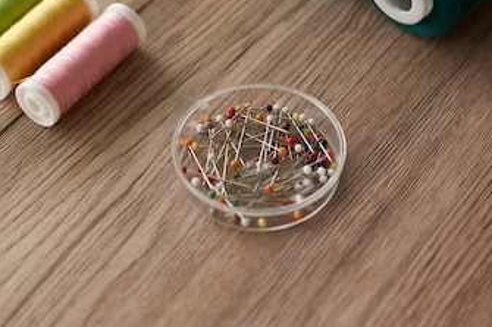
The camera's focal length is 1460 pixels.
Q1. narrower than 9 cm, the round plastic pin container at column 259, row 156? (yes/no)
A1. yes

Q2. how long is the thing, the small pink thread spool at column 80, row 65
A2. 5.6 cm end to end.

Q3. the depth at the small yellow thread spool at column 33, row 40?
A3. Maybe 55.3 cm.

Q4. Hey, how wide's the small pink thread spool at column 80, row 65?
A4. About 1.8 cm, judging by the image.

